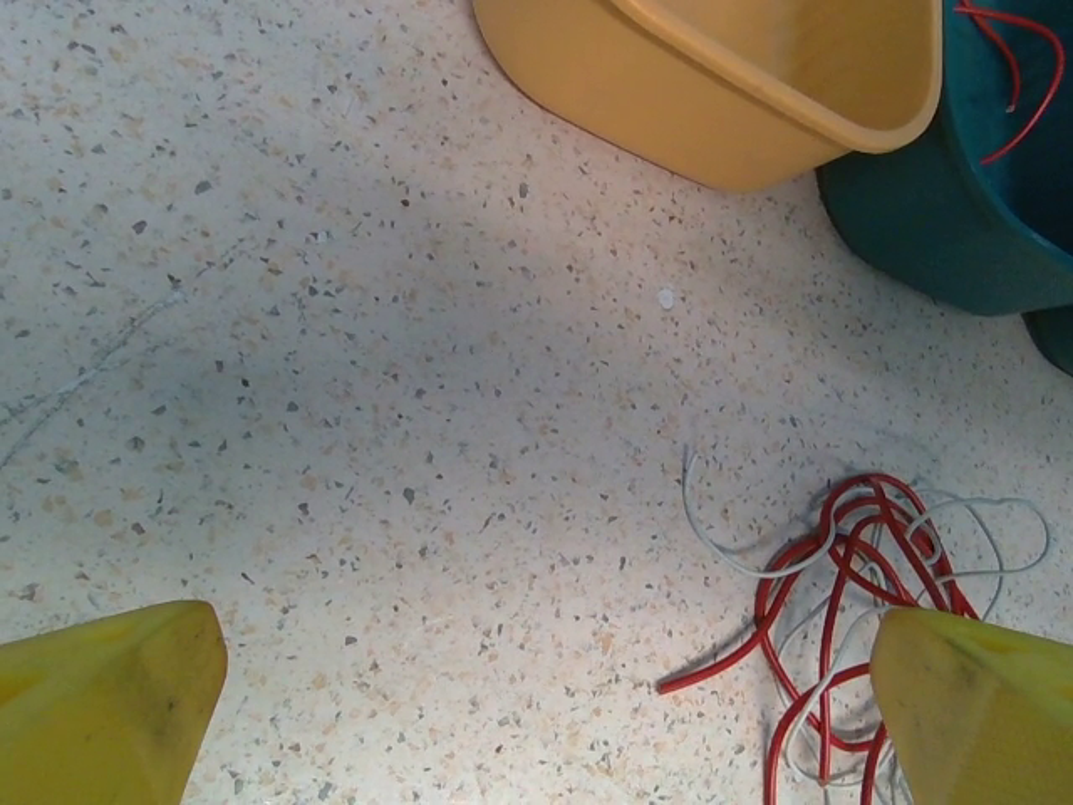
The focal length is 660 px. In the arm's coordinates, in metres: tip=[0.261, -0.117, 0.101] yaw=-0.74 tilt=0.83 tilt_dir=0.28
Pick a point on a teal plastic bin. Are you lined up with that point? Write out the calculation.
Teal plastic bin: at (974, 233)
Where the gripper would land if it went straight down: (375, 595)
Offset right in the image ≈ 0.201 m
Offset up in the image ≈ 0.125 m
Image right, in the arm's axes = (cos(yaw), sin(yaw)) = (cos(-0.74), sin(-0.74)) = (0.738, -0.674)
Image up, in the arm's axes = (-sin(yaw), cos(yaw)) = (0.674, 0.738)
Move = offset right × image right + offset up × image up = 0.201 × (0.738, -0.674) + 0.125 × (0.674, 0.738) = (0.233, -0.043) m
New position = tip + move = (0.261, -0.117) + (0.233, -0.043) = (0.494, -0.160) m
Distance to move = √(0.233² + (-0.043)²) = 0.237 m
Lined up (within 0.02 m)? 0.237 ≥ 0.02, so no
